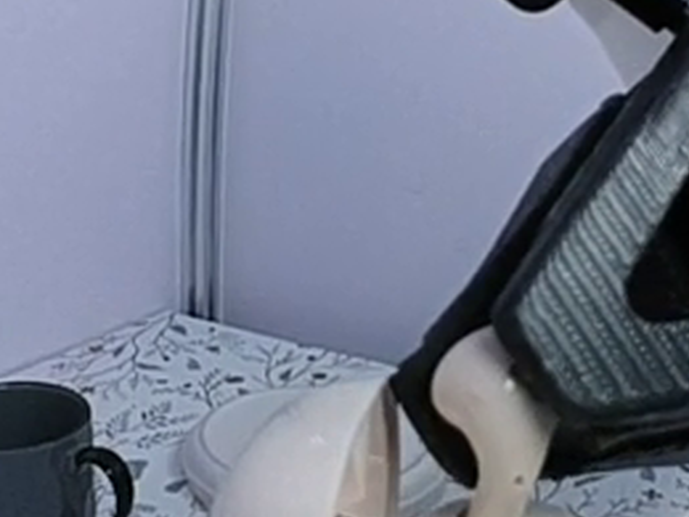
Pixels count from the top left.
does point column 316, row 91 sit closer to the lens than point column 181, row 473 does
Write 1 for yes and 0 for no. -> 0
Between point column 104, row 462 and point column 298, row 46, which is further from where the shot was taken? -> Point column 298, row 46
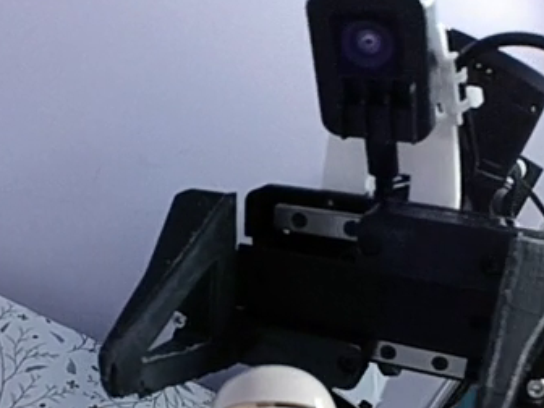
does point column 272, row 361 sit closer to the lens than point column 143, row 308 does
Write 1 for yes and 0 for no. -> 0
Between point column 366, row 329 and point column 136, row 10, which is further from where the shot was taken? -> Point column 136, row 10
